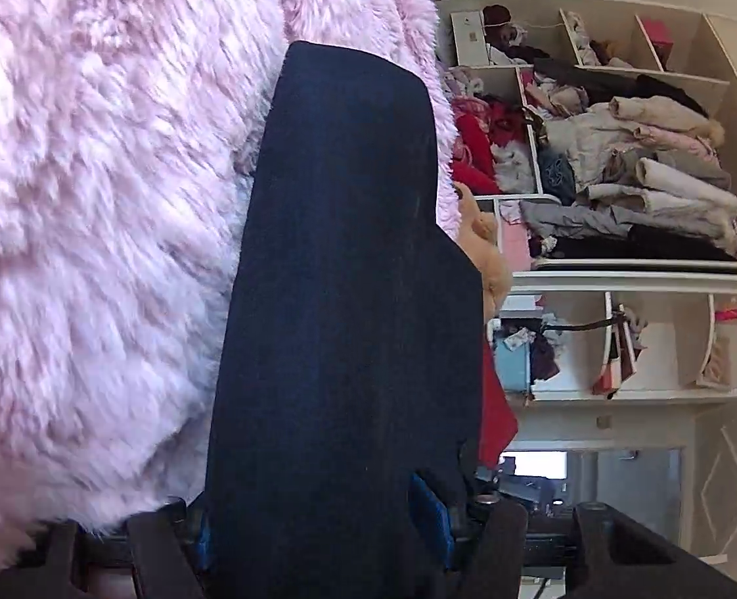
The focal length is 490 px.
Point <642, 147> is at a depth of 1.9 meters.
Between point <599, 591> and point <504, 33>, the greater distance from the camera belongs to point <504, 33>.
The camera is separated from point <535, 399> by 2.2 meters.
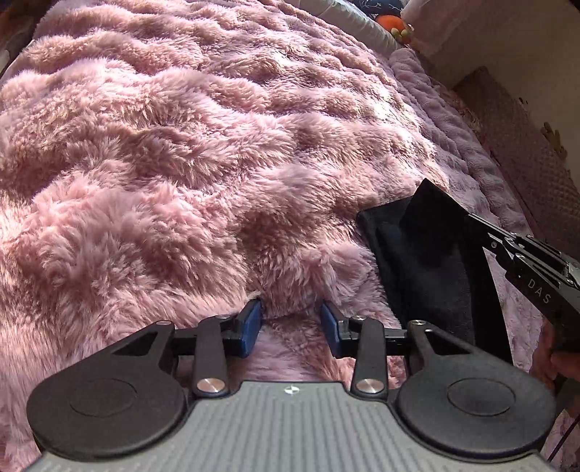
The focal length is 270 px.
Between point <407, 418> and the pink fluffy blanket at pixel <181, 163>, the greater distance from the camera belongs to the pink fluffy blanket at pixel <181, 163>.
The camera is separated from point <478, 117> by 1.4 meters.
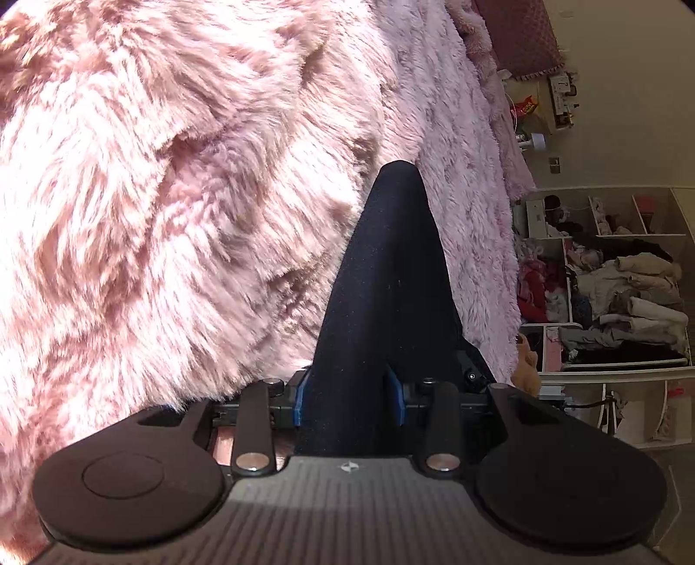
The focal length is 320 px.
Between point <446, 131> and the blanket at pixel <173, 195>, the greater distance from the camera belongs to point <446, 131>.
The camera is separated from point <566, 177> by 2.2 meters.
